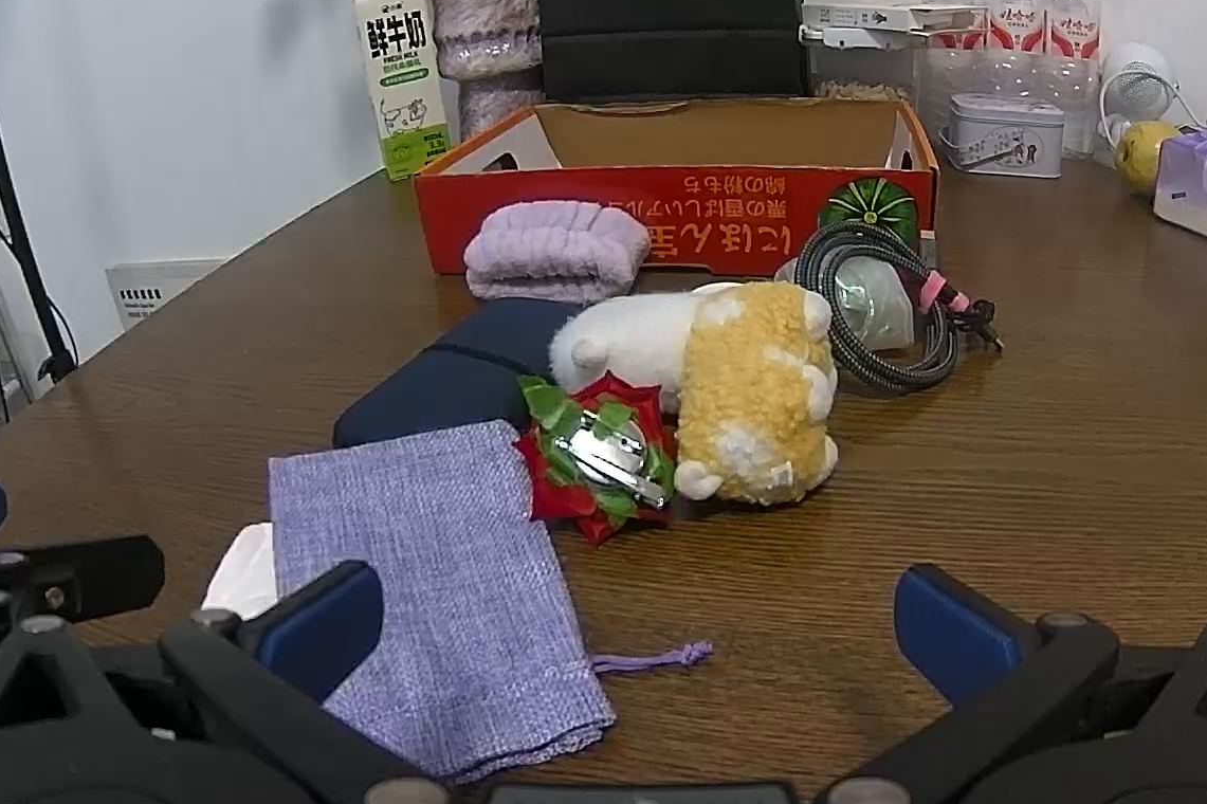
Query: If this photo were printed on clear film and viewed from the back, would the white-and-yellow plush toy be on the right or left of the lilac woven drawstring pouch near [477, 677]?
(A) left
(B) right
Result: A
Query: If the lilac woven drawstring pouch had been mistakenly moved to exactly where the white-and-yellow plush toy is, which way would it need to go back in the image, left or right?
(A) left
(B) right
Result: A
